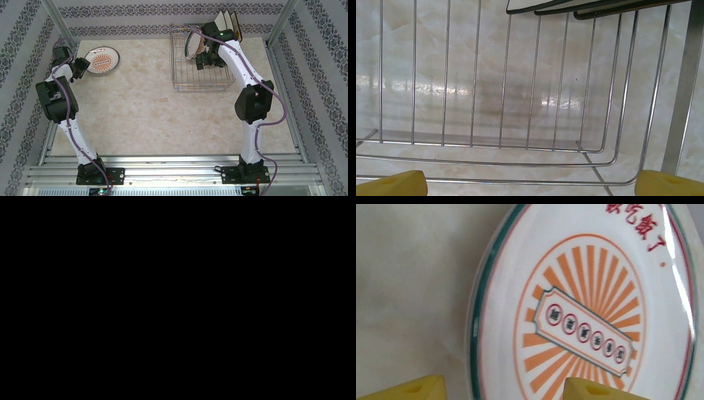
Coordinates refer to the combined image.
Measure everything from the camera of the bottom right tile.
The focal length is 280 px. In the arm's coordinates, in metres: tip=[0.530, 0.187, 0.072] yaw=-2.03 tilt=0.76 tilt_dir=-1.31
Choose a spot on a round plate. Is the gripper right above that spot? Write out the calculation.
Round plate: pixel (585, 314)
Spot straight below the gripper: (444, 360)
Gap right in the picture ≈ 0.094 m
Gap up in the picture ≈ 0.019 m
Picture right, in the arm's axes = (cos(yaw), sin(yaw)) = (cos(-2.03), sin(-2.03)) = (-0.443, -0.896)
Picture up, in the arm's axes = (-sin(yaw), cos(yaw)) = (0.896, -0.443)
Move = gap right × picture right + gap up × picture up = 0.094 × (-0.443, -0.896) + 0.019 × (0.896, -0.443) = (-0.025, -0.093) m
New position = tip + move = (0.530, 0.187) + (-0.025, -0.093) = (0.505, 0.094) m
Length of the move = √((-0.025)² + (-0.093)²) = 0.096 m
Lined up (within 0.02 m)? 0.096 ≥ 0.02, so no
